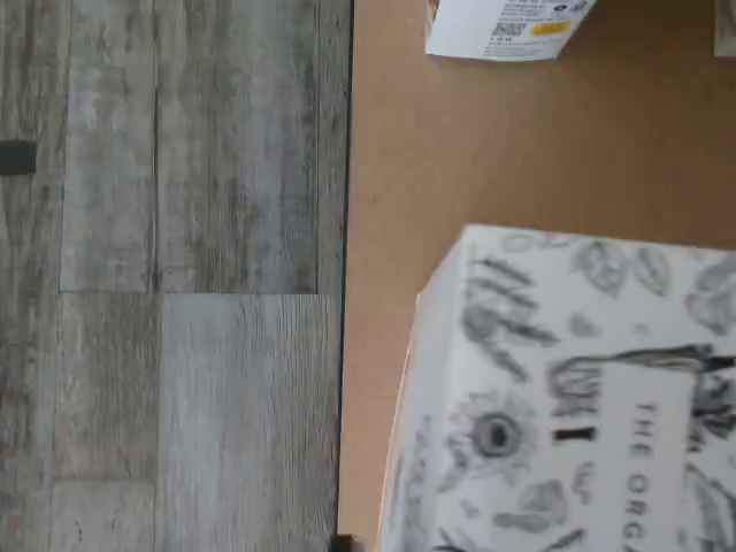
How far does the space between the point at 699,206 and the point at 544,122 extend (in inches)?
3.01

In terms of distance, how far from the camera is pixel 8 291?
1.201 ft

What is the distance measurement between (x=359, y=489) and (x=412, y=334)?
69 mm

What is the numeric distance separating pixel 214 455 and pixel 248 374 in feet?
0.149

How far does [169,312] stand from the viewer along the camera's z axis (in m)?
0.368

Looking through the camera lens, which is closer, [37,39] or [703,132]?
[703,132]

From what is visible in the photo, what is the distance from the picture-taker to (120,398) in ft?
1.193

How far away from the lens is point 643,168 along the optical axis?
0.997 feet

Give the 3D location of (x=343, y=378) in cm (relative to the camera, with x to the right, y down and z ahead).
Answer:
(-1.5, 3.9, 29.8)

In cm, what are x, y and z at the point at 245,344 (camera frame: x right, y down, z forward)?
(-7.0, 3.0, 36.8)

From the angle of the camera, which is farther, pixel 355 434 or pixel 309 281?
pixel 309 281

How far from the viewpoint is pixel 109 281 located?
36.8 cm

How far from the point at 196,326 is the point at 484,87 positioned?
0.623 ft

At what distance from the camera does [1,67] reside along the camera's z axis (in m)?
0.375

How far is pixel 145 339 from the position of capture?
1.202 feet

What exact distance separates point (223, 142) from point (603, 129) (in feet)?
0.641

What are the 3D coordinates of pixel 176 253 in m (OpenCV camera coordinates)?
(-0.107, -0.019, 0.370)

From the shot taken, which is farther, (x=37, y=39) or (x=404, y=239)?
(x=37, y=39)

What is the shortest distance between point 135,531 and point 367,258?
0.632 ft

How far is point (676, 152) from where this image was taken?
0.305 metres

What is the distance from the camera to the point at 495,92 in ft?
0.999
